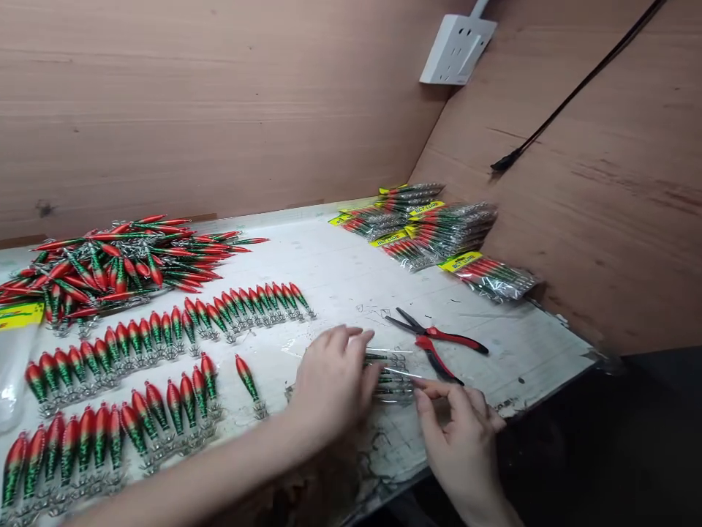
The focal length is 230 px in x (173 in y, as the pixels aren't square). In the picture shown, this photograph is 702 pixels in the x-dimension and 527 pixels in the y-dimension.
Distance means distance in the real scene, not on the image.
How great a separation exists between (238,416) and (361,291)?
29.9 centimetres

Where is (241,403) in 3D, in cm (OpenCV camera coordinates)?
(-14.1, 23.8, 27.9)

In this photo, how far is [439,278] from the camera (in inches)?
20.08

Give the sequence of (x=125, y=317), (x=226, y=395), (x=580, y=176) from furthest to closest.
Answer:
(x=580, y=176) > (x=125, y=317) > (x=226, y=395)

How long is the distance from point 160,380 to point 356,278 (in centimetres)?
36.4

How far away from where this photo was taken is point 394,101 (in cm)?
41.4

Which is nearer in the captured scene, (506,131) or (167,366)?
(167,366)

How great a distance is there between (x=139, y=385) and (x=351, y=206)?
60.9 centimetres

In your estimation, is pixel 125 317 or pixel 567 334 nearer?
pixel 125 317

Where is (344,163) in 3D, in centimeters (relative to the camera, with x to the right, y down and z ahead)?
(-1.5, -27.2, 47.4)

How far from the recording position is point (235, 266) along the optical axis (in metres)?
0.443

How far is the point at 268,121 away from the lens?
0.347 metres

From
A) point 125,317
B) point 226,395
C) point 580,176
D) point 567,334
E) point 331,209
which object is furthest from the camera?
point 331,209

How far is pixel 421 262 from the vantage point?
524 mm

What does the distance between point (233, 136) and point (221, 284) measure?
0.326m

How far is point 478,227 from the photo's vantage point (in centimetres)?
48.9

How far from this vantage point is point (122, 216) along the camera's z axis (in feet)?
1.180

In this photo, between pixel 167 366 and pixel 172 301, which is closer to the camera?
pixel 167 366

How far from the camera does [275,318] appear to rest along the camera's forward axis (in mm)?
366

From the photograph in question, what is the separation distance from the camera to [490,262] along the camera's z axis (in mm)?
498

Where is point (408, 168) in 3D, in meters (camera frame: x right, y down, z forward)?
(0.139, -0.311, 0.590)

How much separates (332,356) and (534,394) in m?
0.332

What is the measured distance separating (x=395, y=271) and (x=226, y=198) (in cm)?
39.3
